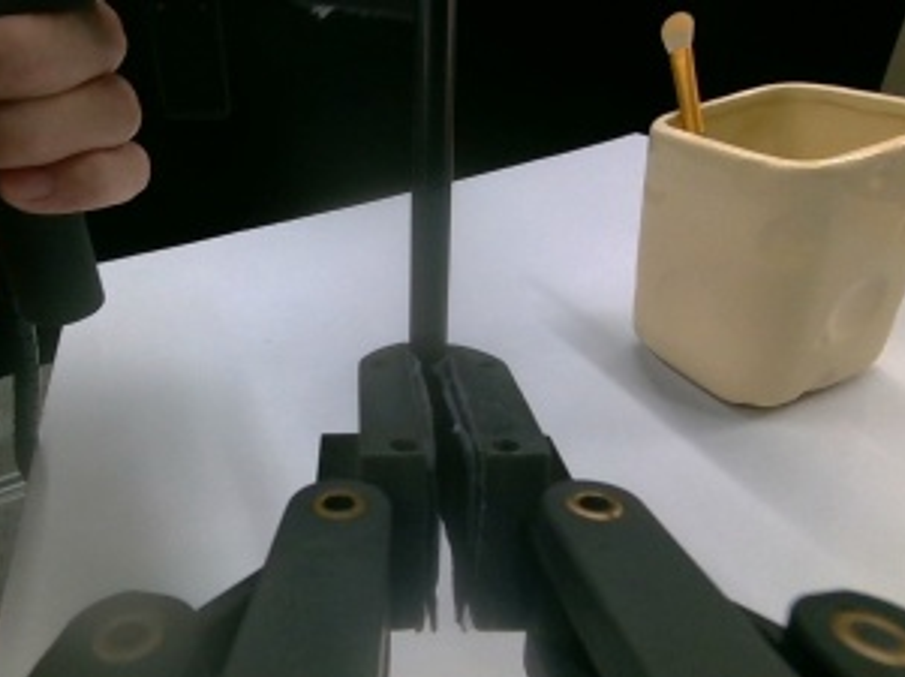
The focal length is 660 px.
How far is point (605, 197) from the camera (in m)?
0.480
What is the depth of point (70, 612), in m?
0.243
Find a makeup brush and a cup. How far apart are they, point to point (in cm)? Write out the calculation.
Makeup brush: at (671, 34), depth ≈ 26.1 cm
Cup: at (792, 197), depth ≈ 21.7 cm
Offset in the image plane ≈ 7.9 cm
Depth offset = 26.1 - 21.7 = 4.4 cm
Total distance = √(offset in the image plane² + depth offset²) = √(7.9² + 4.4²) = 9.0 cm
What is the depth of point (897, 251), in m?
0.239
